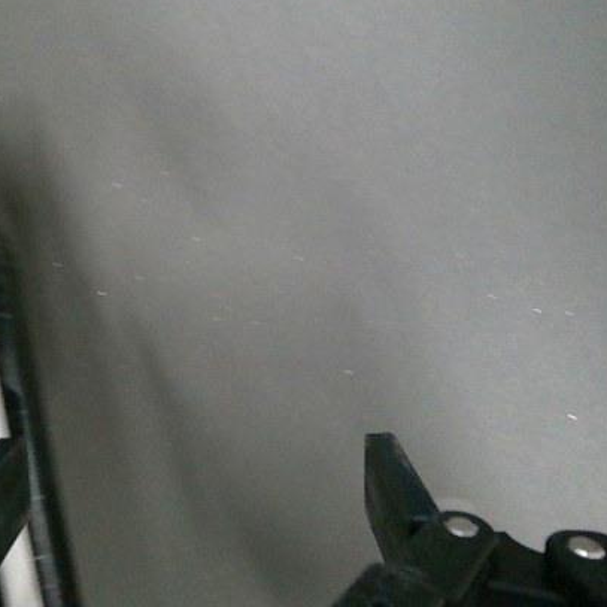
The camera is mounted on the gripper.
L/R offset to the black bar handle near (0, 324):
left 53 mm
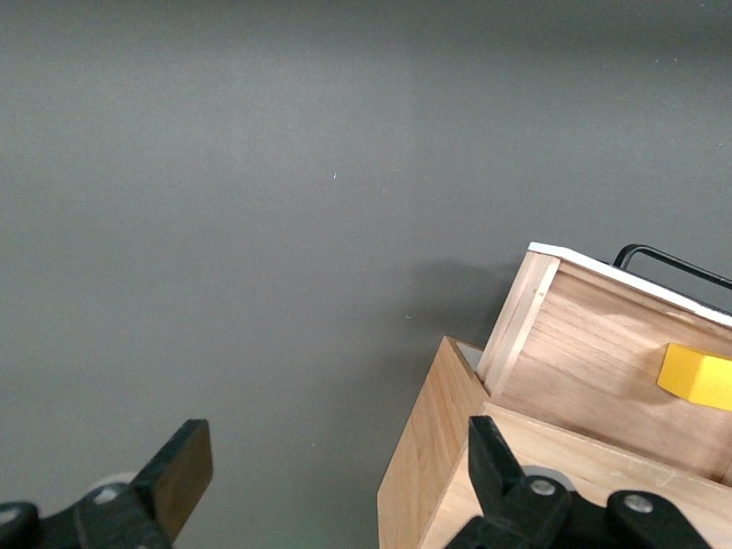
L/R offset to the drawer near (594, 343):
right 246 mm
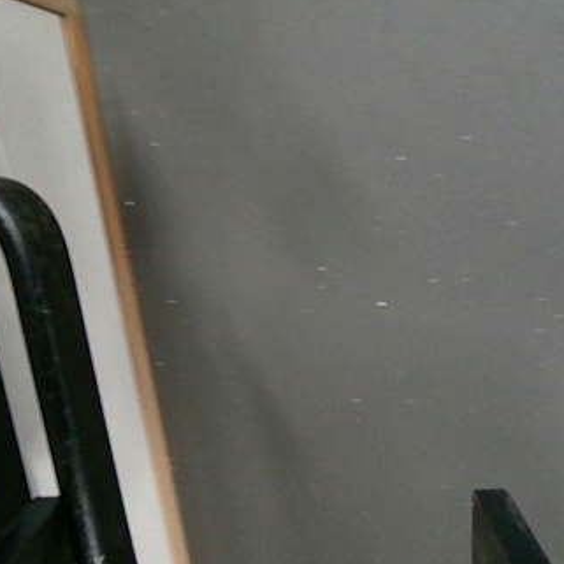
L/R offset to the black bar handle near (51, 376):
left 40 mm
